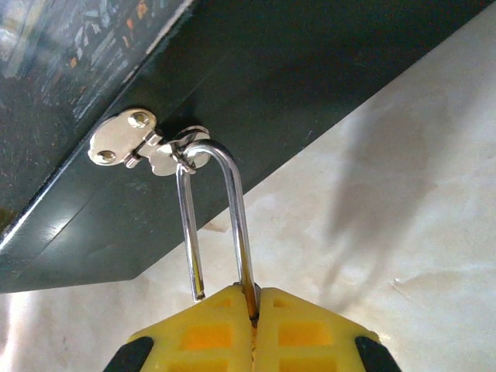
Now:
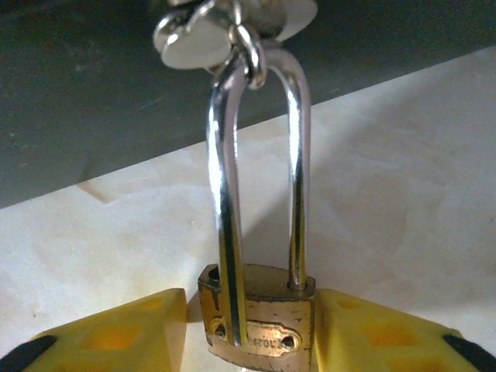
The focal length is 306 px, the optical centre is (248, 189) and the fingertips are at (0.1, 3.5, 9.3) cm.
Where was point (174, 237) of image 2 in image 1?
[267, 234]
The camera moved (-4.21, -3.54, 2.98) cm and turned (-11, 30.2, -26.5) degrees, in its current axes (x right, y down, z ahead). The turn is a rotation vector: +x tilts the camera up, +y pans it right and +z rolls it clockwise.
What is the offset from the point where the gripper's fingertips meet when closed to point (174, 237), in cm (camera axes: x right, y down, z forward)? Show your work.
In image 1: (267, 234)
Lens distortion: small
Without the rotation = (267, 234) rotated by (11, -30.2, 26.5) degrees = (90, 141)
Parallax in y = 141 − 237 = -96 px
Pixels from centre = 141 − 189 = -48 px
Depth = (focal length × move down − pixels from centre × move ahead) ÷ parallax = (306 × (-3.54) − (-48) × 2.98) ÷ (-96) = (-1083.24 − (-143.04)) ÷ (-96) = -940.2 ÷ (-96) = 9.8 cm
Right of the camera = (x − centre x) × depth ÷ focal length = (174 − 248) × 9.8 ÷ 306 = -2.4 cm
Down from the camera = (y − centre y) × depth ÷ focal length = (237 − 189) × 9.8 ÷ 306 = 1.5 cm
From the fingertips = (right, down, depth) − fingertips = (-2.4, 1.5, 9.8) − (0.1, 3.5, 9.3) = (-2.5, -2.0, 0.5) cm
Between the fingers? maybe
